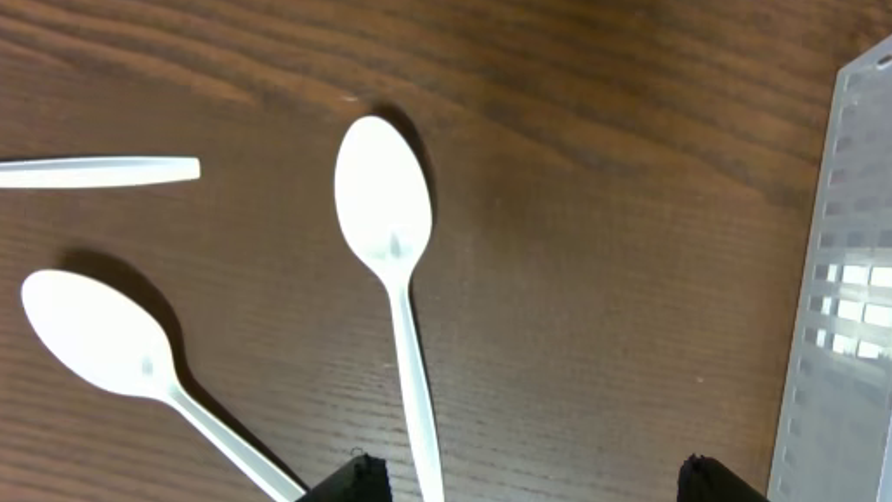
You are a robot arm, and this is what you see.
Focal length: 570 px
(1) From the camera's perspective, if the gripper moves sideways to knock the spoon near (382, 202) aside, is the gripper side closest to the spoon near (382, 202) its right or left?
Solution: left
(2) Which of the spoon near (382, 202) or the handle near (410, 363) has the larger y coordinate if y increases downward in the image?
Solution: the handle
